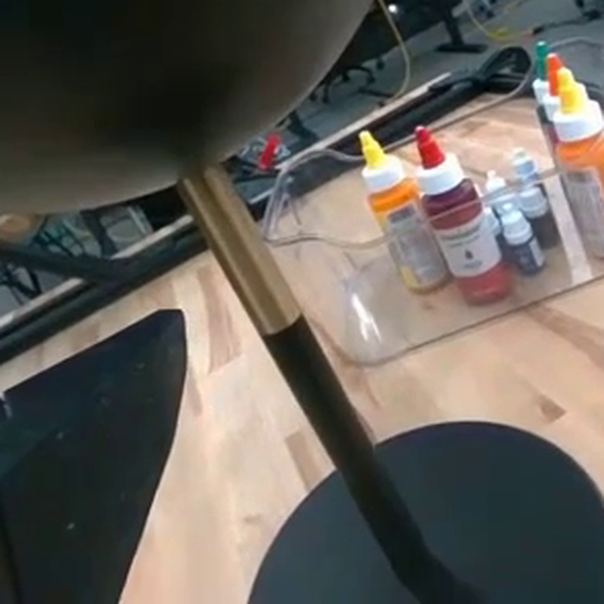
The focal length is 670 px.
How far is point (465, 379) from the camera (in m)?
0.382
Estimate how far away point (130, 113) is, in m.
0.124
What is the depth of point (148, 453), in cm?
8.9
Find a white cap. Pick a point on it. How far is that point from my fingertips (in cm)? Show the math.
Where the fingertips would meet: pixel (418, 343), depth: about 10.9 cm
White cap: pixel (576, 125), depth: about 38.8 cm
Forward = object depth - fingertip depth = 38.8 - 10.9 = 27.9 cm
Right of the fingertips: about 11.9 cm
Down from the fingertips: about -7.9 cm
Straight-line distance = sqrt(forward^2 + right^2 + down^2) = sqrt(27.9^2 + 11.9^2 + (-7.9)^2) = 31.3 cm
